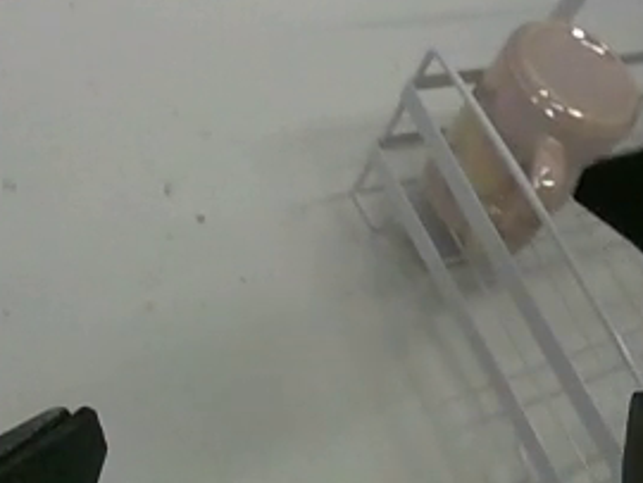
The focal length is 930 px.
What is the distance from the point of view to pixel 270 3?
0.692m

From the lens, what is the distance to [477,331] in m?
0.579

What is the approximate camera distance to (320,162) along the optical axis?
622 mm

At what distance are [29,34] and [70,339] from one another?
8.41 inches

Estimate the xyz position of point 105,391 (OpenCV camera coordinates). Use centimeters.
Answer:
(-11.0, 7.8, 48.5)

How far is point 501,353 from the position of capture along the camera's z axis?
0.580 m

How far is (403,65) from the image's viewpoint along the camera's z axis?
70.4cm

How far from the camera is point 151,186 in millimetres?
566

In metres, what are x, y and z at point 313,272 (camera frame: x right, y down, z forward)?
(-0.004, 0.019, 0.570)

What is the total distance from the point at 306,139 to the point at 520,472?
0.847 ft

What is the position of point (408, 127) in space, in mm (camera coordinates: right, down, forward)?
(60, -77, 633)

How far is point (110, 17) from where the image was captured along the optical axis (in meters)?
0.632

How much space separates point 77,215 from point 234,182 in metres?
0.100

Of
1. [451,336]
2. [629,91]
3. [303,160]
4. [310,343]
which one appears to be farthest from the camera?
[303,160]

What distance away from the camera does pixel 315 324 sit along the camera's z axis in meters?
0.549

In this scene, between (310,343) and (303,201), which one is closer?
(310,343)

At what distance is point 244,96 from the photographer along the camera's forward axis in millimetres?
633

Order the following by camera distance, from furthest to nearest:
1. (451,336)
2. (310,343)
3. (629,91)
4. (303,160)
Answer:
(303,160) → (451,336) → (310,343) → (629,91)

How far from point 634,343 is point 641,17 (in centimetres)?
37.2

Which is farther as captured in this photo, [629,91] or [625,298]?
[625,298]

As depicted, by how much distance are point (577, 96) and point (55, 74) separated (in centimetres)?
31.5

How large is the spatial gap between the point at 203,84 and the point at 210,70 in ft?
0.049

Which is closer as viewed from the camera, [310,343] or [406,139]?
[310,343]
